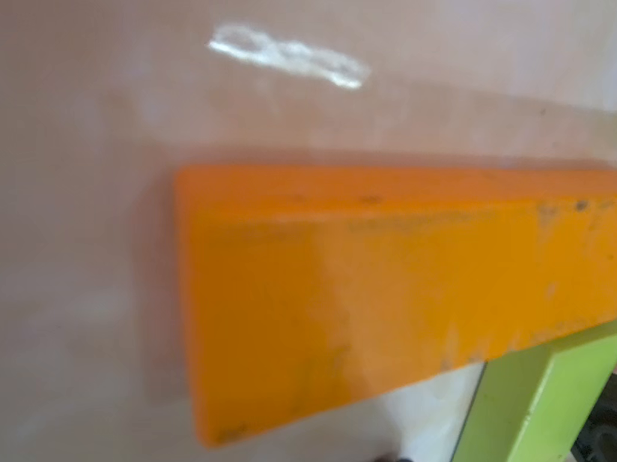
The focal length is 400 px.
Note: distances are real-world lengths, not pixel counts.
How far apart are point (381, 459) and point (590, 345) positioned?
51mm

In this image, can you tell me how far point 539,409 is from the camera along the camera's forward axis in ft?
0.249

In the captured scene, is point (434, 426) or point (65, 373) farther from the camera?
point (434, 426)

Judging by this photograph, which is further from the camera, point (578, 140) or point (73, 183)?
point (578, 140)

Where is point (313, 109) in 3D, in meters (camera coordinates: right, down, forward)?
(0.001, -0.014, 0.050)

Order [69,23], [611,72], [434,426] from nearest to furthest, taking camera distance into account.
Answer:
[69,23], [611,72], [434,426]

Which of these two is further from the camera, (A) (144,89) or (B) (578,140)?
(B) (578,140)

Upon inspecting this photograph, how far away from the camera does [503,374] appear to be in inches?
3.17

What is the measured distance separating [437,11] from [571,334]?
63 millimetres

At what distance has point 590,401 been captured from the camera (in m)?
0.085

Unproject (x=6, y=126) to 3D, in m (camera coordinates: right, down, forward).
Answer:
(-0.026, -0.008, 0.043)

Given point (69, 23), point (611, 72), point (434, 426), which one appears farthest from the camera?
point (434, 426)

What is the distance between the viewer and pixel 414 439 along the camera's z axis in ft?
0.297

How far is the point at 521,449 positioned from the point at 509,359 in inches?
0.84

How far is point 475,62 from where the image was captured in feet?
0.177

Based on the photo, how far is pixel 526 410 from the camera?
7.6 cm

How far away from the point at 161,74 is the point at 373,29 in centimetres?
2.4

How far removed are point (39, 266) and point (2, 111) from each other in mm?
15

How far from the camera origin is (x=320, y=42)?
4.7cm

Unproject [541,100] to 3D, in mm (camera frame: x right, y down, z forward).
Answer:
(38, -20, 61)

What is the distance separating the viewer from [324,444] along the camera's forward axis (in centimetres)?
7.8

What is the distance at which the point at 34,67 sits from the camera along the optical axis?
0.136 ft
